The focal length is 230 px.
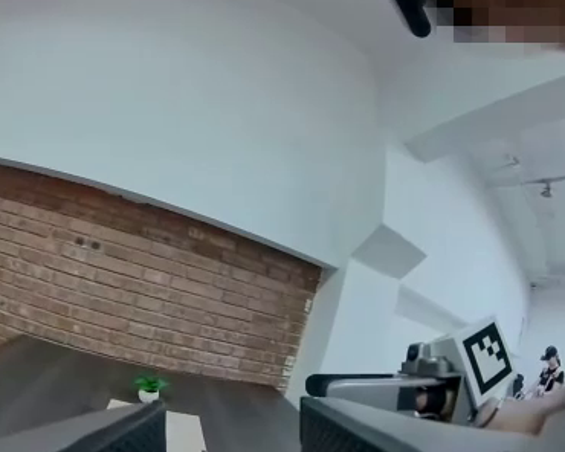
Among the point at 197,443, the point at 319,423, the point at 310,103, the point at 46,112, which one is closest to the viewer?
the point at 319,423

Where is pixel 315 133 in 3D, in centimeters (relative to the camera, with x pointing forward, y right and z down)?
(121.5, 17.4, -47.5)

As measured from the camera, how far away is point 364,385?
15.3 centimetres

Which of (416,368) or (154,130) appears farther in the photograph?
(154,130)

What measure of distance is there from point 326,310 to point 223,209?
666 mm

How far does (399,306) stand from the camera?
1.48 metres

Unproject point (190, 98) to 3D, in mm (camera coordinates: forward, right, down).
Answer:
(935, -371, -574)

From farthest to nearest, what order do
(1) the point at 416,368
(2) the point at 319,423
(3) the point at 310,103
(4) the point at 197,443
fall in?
(3) the point at 310,103, (4) the point at 197,443, (1) the point at 416,368, (2) the point at 319,423

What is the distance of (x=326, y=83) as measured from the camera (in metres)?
1.36

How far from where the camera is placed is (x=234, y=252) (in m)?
1.02

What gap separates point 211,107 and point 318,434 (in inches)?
44.65

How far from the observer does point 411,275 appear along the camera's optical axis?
4.391ft

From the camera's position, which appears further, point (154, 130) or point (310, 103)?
point (310, 103)

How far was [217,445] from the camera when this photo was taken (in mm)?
407

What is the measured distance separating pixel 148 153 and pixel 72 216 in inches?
16.36

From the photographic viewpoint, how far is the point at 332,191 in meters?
1.19

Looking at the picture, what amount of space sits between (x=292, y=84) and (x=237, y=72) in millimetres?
299

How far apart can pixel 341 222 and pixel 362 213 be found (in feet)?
0.38

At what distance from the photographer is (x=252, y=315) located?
100.5 centimetres

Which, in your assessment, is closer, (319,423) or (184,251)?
(319,423)

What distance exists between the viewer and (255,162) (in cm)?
101.4

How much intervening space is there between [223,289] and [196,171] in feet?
1.69

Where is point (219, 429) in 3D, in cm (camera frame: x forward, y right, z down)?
(47.9, -16.2, 58.6)
